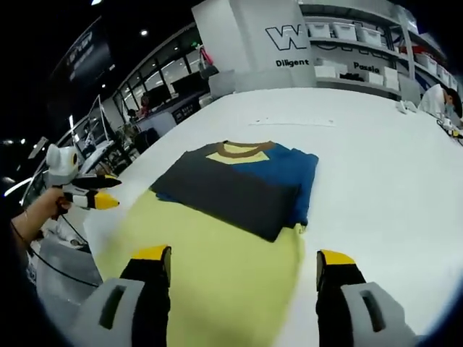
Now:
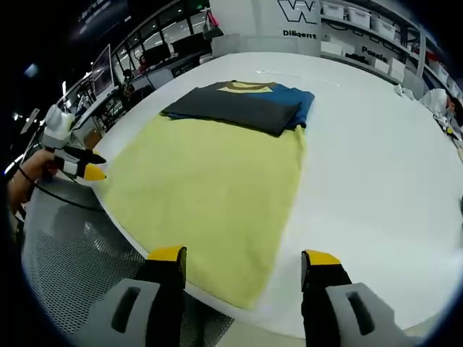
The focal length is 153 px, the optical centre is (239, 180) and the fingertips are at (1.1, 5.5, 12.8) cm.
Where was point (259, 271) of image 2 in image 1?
out of view
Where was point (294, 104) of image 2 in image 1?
[294, 185]
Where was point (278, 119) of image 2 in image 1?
[273, 216]
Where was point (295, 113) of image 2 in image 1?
[294, 201]
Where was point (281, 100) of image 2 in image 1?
[278, 178]
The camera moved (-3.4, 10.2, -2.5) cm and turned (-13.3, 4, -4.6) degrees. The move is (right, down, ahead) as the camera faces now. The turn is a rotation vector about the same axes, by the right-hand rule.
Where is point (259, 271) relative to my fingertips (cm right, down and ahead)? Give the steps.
Same point in image 1: out of view, so can't triangulate
Estimated depth ≈ 11.9 cm
Right of the camera ≈ 1.8 cm
Down from the camera ≈ 8.2 cm
Offset = (right, down, depth) - fingertips = (1.8, 8.2, 11.9) - (1.1, 5.5, 12.8) = (0.7, 2.7, -0.9) cm
Between the fingers? no
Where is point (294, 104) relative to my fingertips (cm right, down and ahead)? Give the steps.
Same point in image 1: (294, 185)
Lens distortion: too large to triangulate
Estimated depth ≈ 25.1 cm
Right of the camera ≈ 10.5 cm
Down from the camera ≈ -14.5 cm
Offset = (right, down, depth) - fingertips = (10.5, -14.5, 25.1) - (1.1, 5.5, 12.8) = (9.4, -20.0, 12.3) cm
Between the fingers? no
